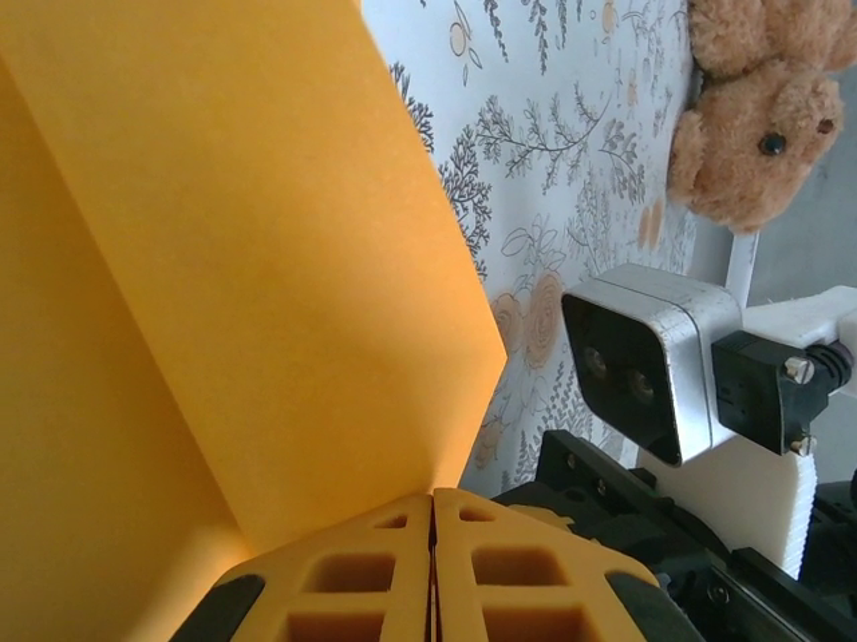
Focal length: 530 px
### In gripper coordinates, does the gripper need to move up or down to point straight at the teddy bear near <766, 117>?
up

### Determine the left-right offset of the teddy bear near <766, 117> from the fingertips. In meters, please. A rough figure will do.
0.23 m right

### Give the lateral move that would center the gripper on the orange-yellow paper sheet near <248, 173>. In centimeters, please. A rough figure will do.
2 cm left

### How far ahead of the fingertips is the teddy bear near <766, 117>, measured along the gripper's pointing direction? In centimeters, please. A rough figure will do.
32 cm

